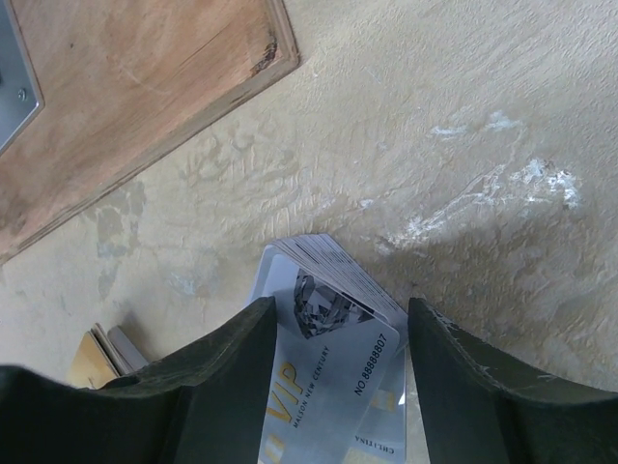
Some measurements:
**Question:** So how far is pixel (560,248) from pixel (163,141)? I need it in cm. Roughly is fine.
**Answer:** 17 centimetres

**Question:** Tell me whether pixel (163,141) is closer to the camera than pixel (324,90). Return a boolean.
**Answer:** false

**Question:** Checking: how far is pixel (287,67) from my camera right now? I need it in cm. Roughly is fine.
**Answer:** 16 centimetres

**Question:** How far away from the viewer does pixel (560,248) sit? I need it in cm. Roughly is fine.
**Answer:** 12 centimetres

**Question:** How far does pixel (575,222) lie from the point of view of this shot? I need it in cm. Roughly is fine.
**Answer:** 11 centimetres

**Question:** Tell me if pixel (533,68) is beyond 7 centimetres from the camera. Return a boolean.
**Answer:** true

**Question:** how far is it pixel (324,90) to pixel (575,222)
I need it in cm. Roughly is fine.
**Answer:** 10 centimetres

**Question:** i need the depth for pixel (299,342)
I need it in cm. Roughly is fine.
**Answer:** 15 centimetres

